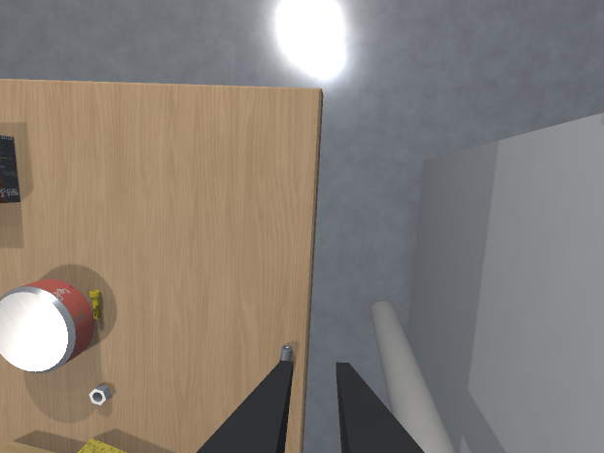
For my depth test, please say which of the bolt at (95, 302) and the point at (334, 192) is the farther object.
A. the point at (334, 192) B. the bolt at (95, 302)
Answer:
A. the point at (334, 192)
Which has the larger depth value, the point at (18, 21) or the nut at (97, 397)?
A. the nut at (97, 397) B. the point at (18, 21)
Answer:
B. the point at (18, 21)
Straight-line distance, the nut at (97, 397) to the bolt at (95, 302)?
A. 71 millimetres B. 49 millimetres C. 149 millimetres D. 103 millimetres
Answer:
D. 103 millimetres
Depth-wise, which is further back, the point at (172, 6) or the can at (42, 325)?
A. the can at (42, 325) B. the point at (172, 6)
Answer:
B. the point at (172, 6)
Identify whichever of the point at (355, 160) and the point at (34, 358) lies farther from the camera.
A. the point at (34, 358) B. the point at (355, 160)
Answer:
B. the point at (355, 160)
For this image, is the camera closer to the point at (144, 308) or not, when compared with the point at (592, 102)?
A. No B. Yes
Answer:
B. Yes
